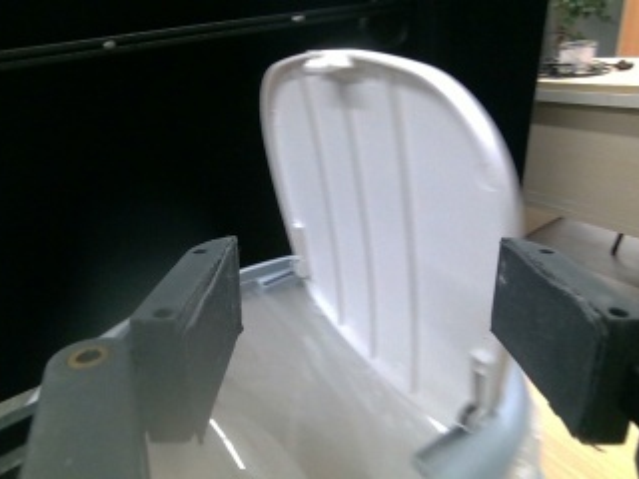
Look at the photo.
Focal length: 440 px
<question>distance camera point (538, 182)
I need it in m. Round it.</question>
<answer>1.76</answer>
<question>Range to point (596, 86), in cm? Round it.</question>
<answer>147</answer>
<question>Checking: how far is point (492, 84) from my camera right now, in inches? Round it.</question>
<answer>53</answer>
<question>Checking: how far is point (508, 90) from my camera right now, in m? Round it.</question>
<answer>1.33</answer>
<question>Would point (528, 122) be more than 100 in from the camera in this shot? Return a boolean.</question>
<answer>false</answer>
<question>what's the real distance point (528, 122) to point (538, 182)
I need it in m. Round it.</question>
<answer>0.49</answer>
